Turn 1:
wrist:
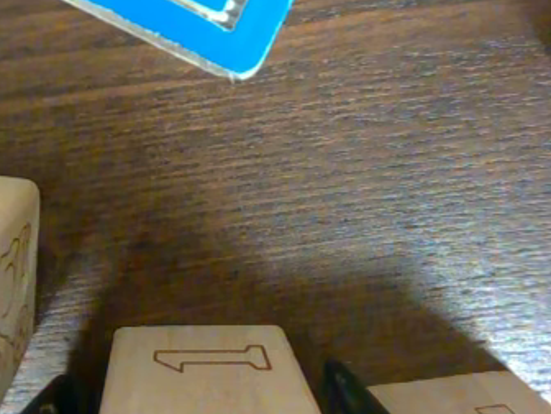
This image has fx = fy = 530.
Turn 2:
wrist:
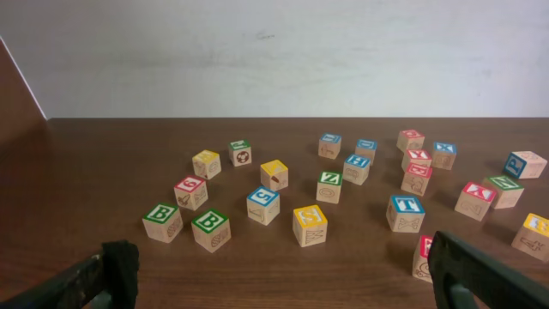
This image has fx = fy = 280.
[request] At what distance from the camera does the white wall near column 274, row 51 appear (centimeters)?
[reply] 55.8
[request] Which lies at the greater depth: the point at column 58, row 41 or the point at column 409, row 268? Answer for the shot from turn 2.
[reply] point at column 58, row 41
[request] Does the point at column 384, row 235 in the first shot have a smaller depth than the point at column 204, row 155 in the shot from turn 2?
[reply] Yep
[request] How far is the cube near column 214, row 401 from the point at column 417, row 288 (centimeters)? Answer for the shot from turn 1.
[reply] 4.6
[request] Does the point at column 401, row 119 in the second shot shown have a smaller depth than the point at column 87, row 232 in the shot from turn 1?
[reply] Nope
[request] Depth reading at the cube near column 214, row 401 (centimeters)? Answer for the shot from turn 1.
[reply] 7.4
